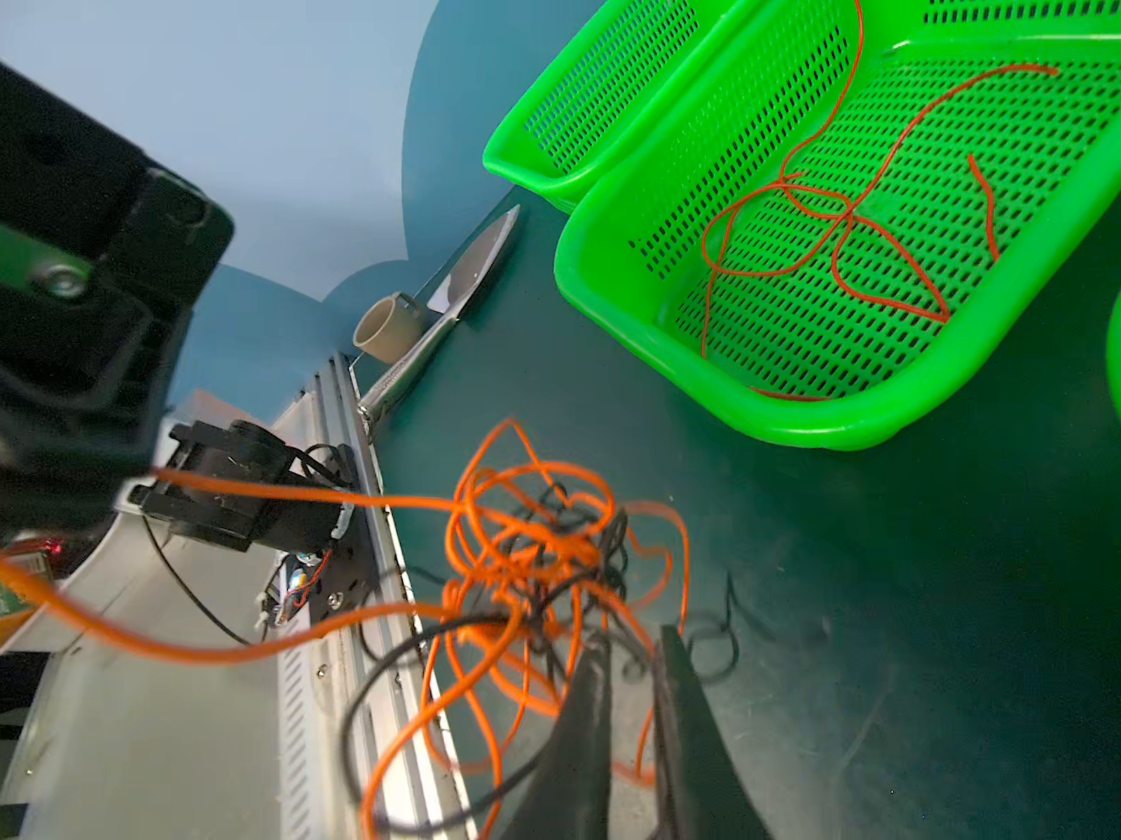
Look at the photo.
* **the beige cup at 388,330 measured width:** 7.9 centimeters
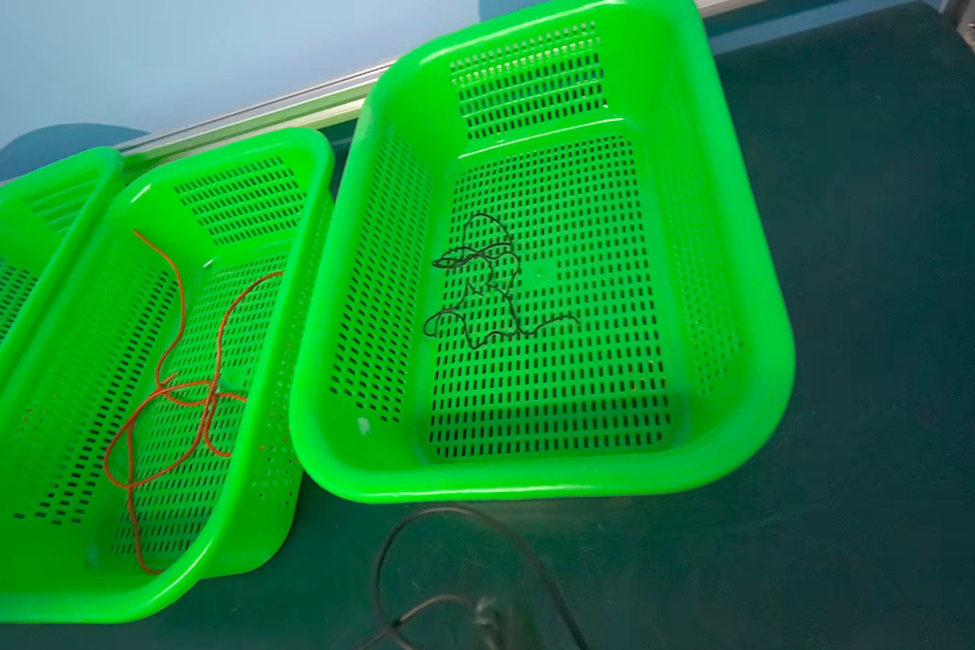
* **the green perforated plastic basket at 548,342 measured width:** 27.5 centimeters
